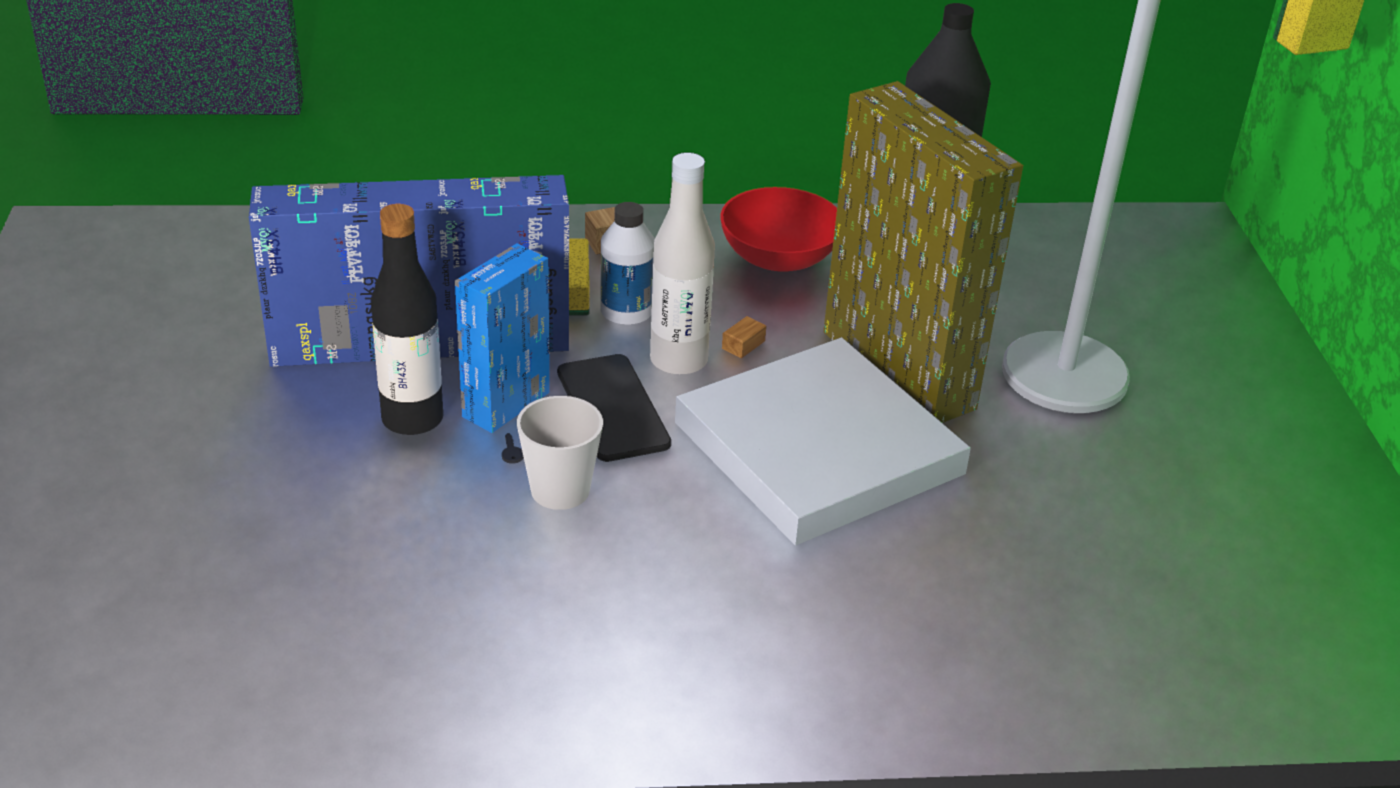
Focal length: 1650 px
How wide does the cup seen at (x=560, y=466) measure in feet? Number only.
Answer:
0.2
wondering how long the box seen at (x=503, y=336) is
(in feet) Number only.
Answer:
0.6
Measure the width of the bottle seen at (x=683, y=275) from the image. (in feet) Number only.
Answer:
0.2
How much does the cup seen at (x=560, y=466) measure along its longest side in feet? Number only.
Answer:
0.3
